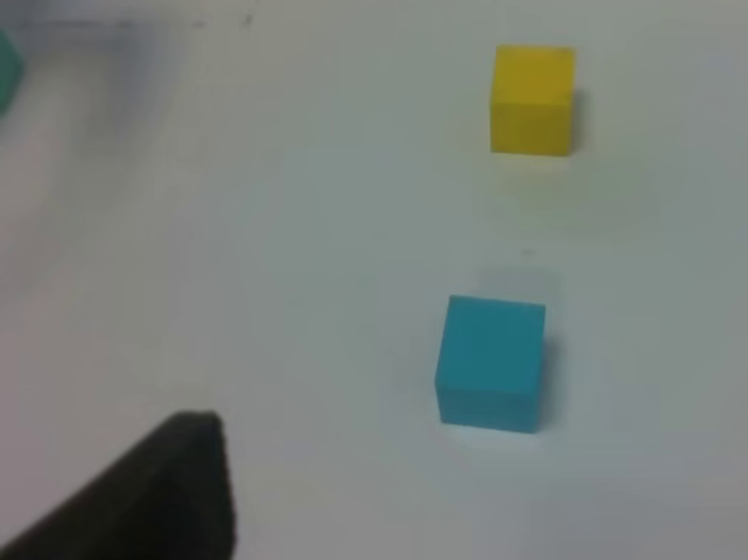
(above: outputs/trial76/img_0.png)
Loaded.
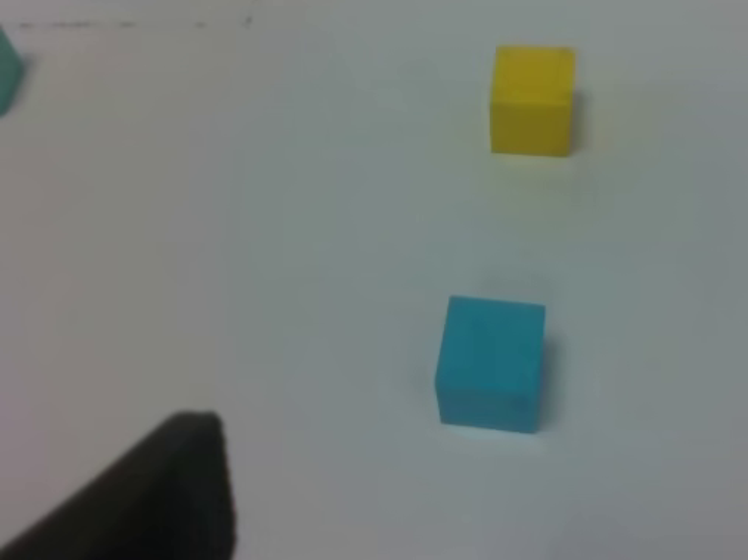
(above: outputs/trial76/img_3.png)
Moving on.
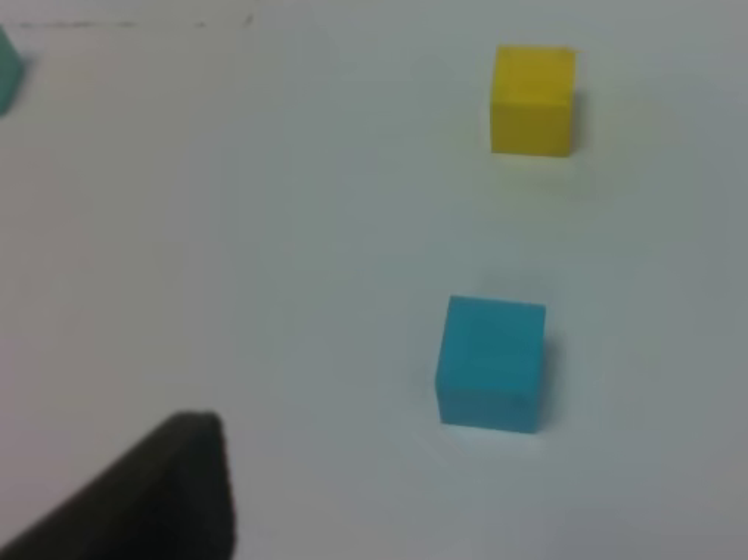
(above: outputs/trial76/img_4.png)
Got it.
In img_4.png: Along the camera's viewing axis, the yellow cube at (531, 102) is 42.8cm out.
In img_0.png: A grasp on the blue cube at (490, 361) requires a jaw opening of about 4.0cm.
